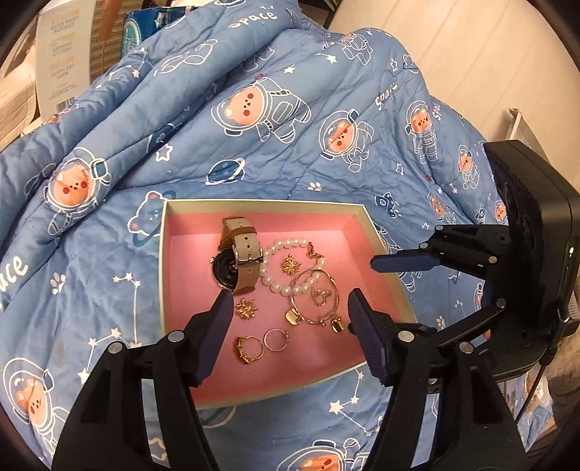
Between the spot at (x=327, y=229) and the spot at (x=321, y=343), the one that comes first in depth is the spot at (x=321, y=343).
The camera sees the spot at (x=165, y=80) at a depth of 157 mm.
As for the spot at (x=303, y=246) and the spot at (x=349, y=186), the farther away is the spot at (x=349, y=186).
Looking through the camera, the spot at (x=344, y=54) is about 210 mm away.
